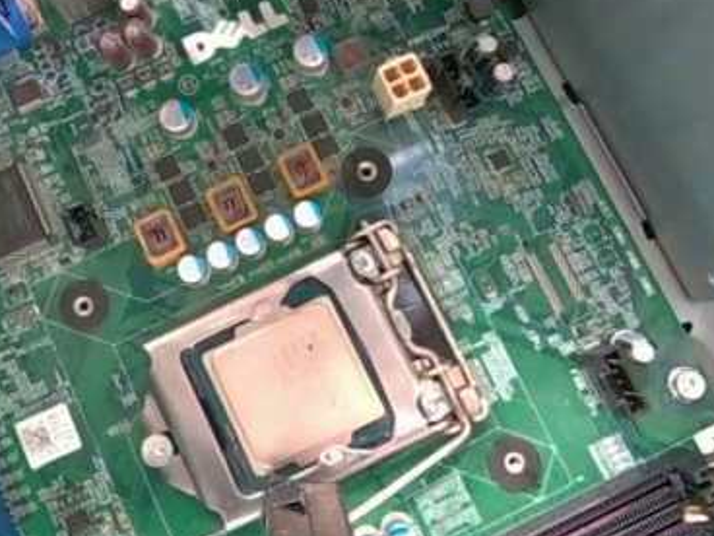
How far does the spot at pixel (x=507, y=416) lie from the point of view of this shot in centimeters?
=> 18.4 cm
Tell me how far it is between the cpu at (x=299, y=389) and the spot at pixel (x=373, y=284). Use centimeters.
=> 2.9 cm
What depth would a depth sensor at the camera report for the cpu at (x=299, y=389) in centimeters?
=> 17.4 cm
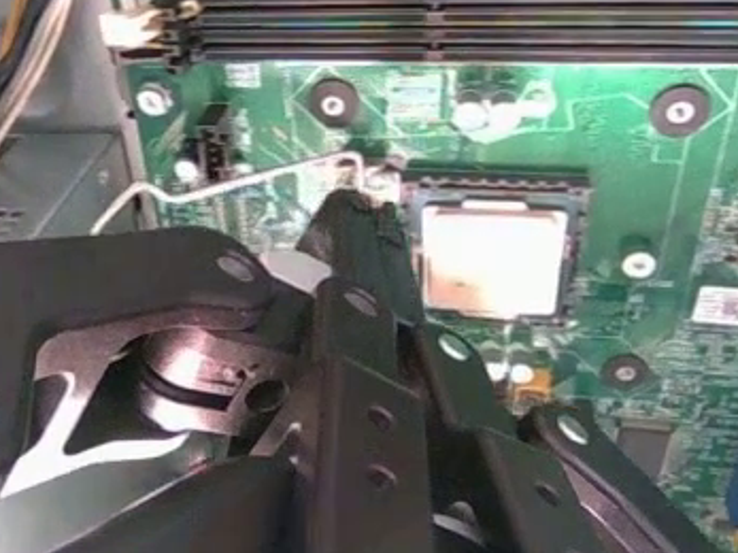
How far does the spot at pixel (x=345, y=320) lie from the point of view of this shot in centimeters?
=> 11.4 cm
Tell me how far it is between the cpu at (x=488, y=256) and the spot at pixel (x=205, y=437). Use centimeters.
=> 11.0 cm
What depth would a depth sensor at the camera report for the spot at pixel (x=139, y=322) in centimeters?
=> 9.6 cm
